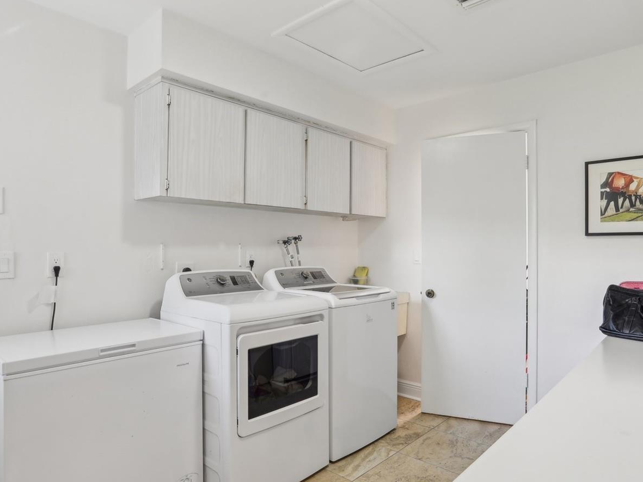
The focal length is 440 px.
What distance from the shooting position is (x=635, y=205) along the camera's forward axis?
9.17 ft

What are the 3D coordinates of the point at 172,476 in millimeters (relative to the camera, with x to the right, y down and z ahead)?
(-710, 1123, 2007)

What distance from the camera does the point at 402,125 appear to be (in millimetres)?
3946

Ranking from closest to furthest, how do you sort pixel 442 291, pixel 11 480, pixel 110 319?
pixel 11 480 → pixel 110 319 → pixel 442 291

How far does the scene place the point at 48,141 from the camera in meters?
2.25

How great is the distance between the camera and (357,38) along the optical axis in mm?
2662

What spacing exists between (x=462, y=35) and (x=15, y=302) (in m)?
2.86

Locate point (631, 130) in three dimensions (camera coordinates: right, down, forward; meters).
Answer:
(1.93, -0.68, 2.84)

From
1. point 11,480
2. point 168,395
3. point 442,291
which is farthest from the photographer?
point 442,291

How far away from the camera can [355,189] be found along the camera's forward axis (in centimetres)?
363

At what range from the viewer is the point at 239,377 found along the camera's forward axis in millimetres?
2074

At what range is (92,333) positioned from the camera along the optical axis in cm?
208

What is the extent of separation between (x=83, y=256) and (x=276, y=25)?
66.3 inches

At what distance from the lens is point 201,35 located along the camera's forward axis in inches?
97.7

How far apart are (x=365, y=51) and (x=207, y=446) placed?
2.49 m

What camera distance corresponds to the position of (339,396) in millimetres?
2627

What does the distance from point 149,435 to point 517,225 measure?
2724mm

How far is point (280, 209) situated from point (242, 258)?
1.50 feet

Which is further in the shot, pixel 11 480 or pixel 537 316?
pixel 537 316

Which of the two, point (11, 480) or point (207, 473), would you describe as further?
point (207, 473)

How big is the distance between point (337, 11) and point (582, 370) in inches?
81.7

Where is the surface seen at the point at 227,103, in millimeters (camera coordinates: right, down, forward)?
(-569, -828, 2653)
